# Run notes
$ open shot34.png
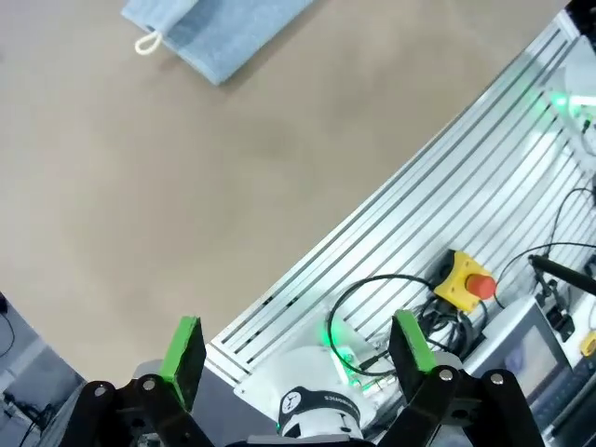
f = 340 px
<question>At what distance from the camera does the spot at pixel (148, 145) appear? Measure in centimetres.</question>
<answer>approx. 34.3 cm</answer>
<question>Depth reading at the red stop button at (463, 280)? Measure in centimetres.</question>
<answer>approx. 49.4 cm</answer>
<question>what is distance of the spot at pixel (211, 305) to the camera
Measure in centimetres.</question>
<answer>approx. 39.0 cm</answer>
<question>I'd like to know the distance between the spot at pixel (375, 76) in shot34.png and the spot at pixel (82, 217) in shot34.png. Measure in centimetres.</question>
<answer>approx. 38.2 cm</answer>
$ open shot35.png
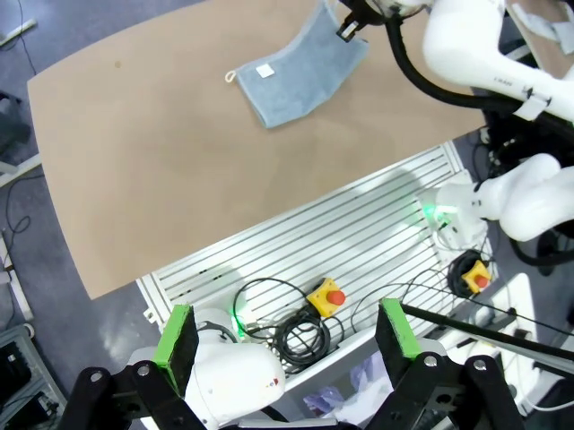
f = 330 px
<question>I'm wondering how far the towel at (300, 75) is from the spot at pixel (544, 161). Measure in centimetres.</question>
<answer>approx. 62.5 cm</answer>
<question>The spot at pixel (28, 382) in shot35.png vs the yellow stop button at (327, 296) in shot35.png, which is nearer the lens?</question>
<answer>the yellow stop button at (327, 296) in shot35.png</answer>
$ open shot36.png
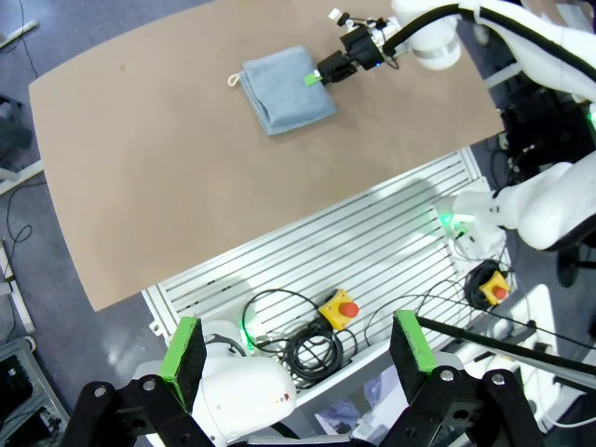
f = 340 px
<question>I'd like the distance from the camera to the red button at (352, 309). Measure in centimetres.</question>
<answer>approx. 78.2 cm</answer>
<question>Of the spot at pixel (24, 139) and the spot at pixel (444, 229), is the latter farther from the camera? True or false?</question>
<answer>false</answer>
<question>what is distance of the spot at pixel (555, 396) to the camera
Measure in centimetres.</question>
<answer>approx. 102.7 cm</answer>
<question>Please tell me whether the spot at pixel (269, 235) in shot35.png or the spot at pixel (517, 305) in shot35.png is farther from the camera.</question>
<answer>the spot at pixel (517, 305) in shot35.png</answer>
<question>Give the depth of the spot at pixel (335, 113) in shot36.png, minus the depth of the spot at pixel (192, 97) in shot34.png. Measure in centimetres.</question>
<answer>41.7 cm</answer>
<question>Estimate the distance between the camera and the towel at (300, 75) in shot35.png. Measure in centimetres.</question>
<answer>approx. 74.4 cm</answer>
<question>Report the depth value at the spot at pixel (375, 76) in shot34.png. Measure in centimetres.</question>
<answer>approx. 34.5 cm</answer>
